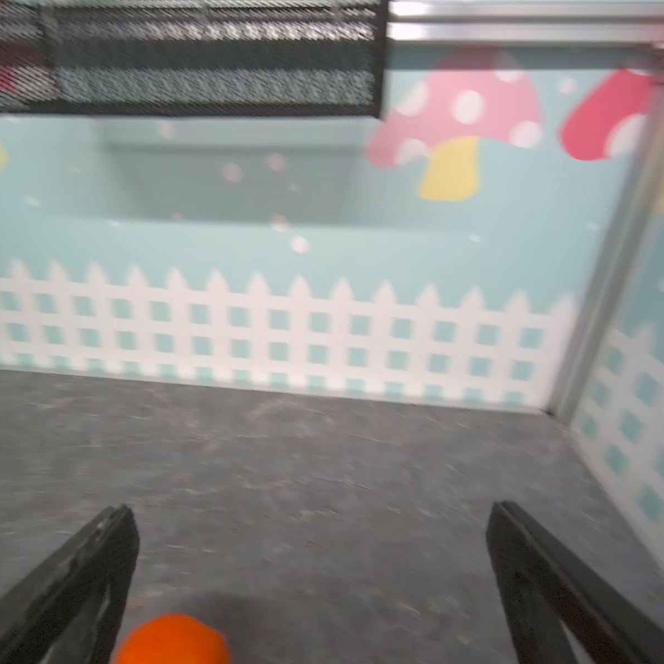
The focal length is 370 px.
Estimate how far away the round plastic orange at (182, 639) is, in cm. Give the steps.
Physical span ~ 5.7 cm
Edges: (128, 639), (223, 639)
Span in the image = 223 - 128 = 95 px
Depth = focal length * physical span / span in the image = 370 * 5.7 / 95 = 22.2 cm
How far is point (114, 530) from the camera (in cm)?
8.3
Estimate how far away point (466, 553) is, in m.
0.342
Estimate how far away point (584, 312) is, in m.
0.495
